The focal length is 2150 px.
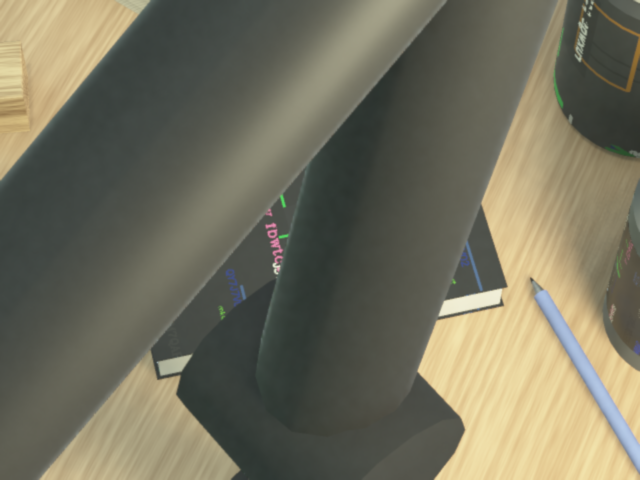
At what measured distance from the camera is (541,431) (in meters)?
1.01

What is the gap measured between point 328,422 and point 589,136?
0.35m

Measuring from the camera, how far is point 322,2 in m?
0.53

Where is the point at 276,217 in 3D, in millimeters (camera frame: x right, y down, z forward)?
(-21, -11, 1041)

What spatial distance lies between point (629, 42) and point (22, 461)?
51.6 cm

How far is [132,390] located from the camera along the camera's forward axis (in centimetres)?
101.9

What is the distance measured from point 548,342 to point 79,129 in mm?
528

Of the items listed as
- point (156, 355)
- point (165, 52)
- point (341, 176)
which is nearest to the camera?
point (165, 52)

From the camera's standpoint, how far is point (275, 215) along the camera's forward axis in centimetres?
104.1

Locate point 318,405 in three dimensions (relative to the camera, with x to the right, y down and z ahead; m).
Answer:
(-0.001, 0.059, 0.767)

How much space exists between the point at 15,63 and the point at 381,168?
448mm

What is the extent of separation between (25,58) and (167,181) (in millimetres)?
592

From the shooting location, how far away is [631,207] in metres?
0.95

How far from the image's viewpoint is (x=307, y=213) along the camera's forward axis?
704 millimetres

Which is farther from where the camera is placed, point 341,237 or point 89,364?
point 341,237

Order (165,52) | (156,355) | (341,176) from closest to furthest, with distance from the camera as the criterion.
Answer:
(165,52)
(341,176)
(156,355)

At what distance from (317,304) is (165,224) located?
7.63 inches

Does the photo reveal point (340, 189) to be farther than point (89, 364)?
Yes

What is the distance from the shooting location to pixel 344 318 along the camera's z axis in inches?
28.42

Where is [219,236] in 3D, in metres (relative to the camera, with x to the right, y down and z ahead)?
(-0.026, -0.001, 0.546)

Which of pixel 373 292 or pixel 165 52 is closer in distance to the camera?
pixel 165 52

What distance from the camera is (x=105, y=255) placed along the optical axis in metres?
0.54

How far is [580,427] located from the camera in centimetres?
101.3
